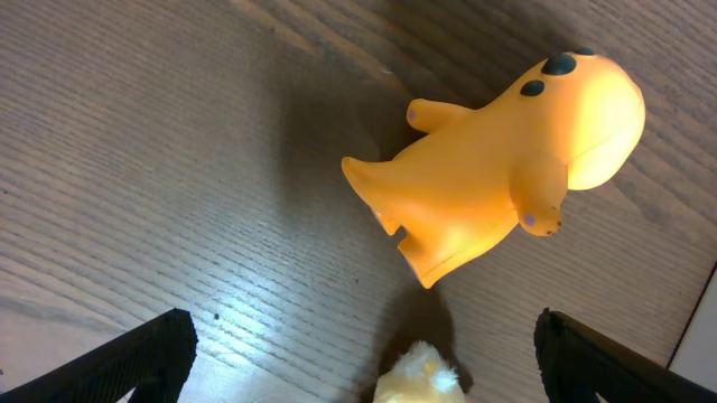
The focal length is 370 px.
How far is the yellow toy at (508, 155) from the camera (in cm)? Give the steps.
Physical span ≈ 13.0 cm
Edges: (375, 213), (642, 99)
Span in the image = √((642 - 375)² + (213 - 99)²) = 290 px
Distance = focal length × physical span / span in the image = 370 × 13.0 / 290 = 16.6 cm
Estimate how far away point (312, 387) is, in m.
0.21
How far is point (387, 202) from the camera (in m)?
0.15
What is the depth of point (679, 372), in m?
0.24
